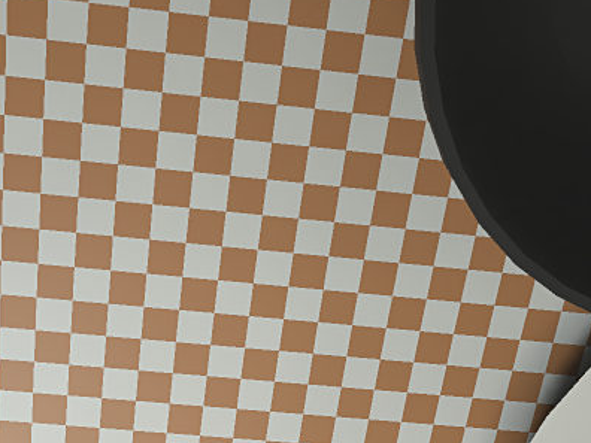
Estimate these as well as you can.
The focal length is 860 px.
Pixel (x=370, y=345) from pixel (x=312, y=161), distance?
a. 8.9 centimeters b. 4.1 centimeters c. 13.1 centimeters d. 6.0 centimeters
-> d
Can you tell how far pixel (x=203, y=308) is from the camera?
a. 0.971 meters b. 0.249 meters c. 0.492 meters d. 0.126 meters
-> b
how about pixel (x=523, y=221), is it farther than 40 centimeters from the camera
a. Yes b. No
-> b
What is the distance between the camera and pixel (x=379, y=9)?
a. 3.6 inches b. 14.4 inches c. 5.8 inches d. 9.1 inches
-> d
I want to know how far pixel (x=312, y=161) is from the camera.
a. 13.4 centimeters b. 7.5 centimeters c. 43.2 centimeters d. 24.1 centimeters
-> d
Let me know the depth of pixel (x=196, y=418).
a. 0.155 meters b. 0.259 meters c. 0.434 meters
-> b
